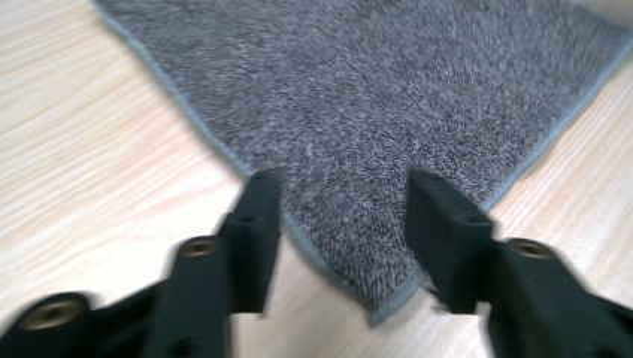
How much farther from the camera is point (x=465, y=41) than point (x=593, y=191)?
~55 mm
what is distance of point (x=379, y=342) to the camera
~127 mm
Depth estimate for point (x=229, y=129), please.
~180 mm
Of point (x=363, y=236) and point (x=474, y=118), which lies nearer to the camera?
point (x=363, y=236)
